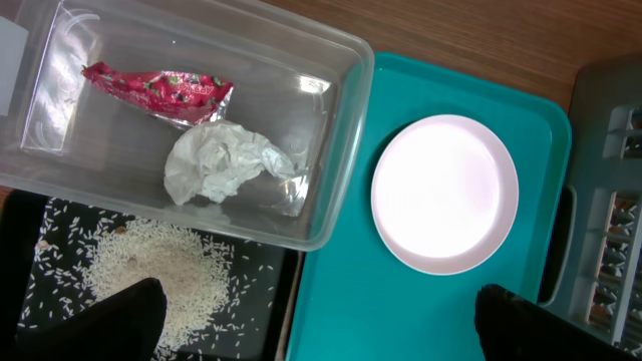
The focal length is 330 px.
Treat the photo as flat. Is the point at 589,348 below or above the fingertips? below
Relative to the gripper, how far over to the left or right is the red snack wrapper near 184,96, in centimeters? left 13.9 centimeters
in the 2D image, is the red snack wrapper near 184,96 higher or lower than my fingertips higher
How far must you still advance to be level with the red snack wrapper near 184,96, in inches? 10.2 inches
